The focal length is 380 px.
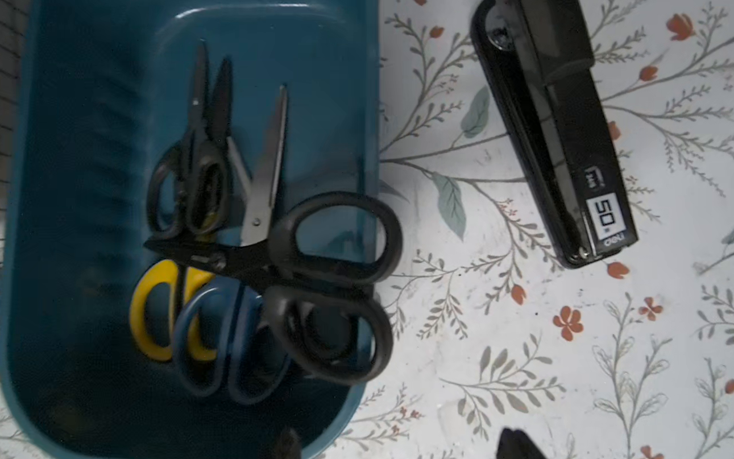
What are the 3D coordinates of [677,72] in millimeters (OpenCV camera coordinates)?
(182, -85, 206)

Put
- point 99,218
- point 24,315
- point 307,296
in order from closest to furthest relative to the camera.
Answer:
1. point 307,296
2. point 24,315
3. point 99,218

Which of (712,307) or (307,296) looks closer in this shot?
(307,296)

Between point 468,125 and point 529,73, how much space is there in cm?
4.9

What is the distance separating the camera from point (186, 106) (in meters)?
0.25

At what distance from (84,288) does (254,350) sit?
0.09 metres

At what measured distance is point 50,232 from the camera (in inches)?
7.86

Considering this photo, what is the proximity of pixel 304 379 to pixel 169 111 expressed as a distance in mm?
175

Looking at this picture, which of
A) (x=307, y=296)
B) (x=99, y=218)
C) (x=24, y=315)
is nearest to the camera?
(x=307, y=296)

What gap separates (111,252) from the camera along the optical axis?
0.744ft

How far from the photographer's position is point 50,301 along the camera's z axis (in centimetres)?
19.8

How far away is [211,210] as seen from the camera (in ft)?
0.77

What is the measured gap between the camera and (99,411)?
0.639 feet

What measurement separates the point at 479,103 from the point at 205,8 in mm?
180

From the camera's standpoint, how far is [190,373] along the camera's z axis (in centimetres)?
21.9

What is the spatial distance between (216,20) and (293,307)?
0.18m

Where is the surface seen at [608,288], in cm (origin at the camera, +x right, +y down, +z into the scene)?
(13.8, 3.1, 20.4)

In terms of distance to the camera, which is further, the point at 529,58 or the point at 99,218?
the point at 99,218

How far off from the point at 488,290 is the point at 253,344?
0.444 ft

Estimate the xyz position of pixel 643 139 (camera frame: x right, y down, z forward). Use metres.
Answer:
(0.161, -0.049, 0.207)

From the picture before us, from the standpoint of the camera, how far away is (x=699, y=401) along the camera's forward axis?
192 millimetres

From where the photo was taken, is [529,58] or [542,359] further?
[542,359]

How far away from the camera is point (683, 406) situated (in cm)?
19.3
